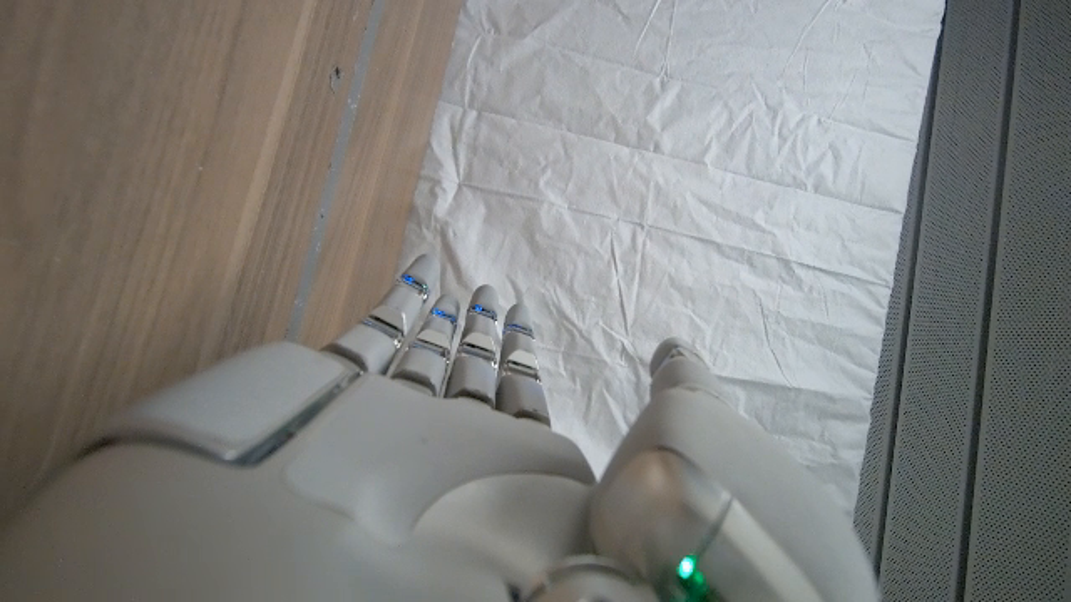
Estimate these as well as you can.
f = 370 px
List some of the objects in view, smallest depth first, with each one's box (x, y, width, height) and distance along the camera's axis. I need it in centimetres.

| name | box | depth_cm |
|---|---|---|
| white wrinkled cloth | [402, 0, 542, 513] | 61.6 |
| gray perforated panel | [880, 0, 134, 600] | 109.3 |

